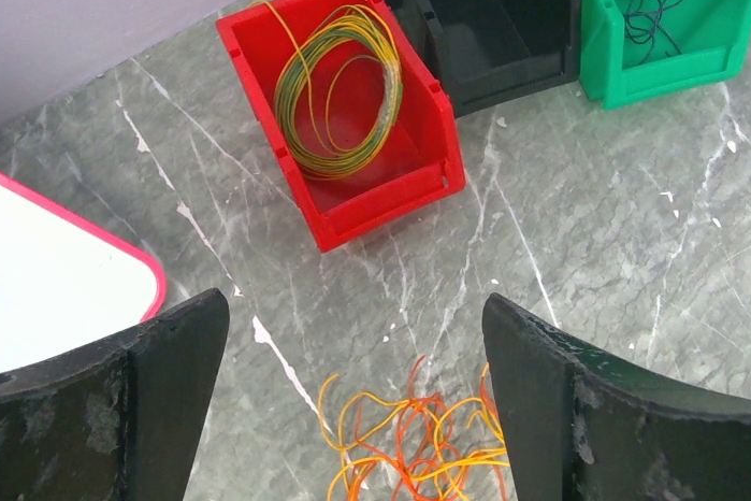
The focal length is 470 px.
**In terms of the image's left and right, which way does the black bin seen at 492,33 go to reach the pink-edged whiteboard seen at 37,285? Format: JSON**
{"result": "left"}

**which way do i move the gripper sideways to line up with the green bin seen at 629,73? Format: JSON**
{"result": "right"}

**The black bin seen at 492,33 is the target. Does the pink-edged whiteboard seen at 37,285 need to go farther from the camera or closer to it to reach it? Answer with one word. Format: JSON**
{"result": "farther"}

**In the image, should the pink-edged whiteboard seen at 37,285 move up or down to reach the green bin seen at 629,73? Format: JSON**
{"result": "up"}

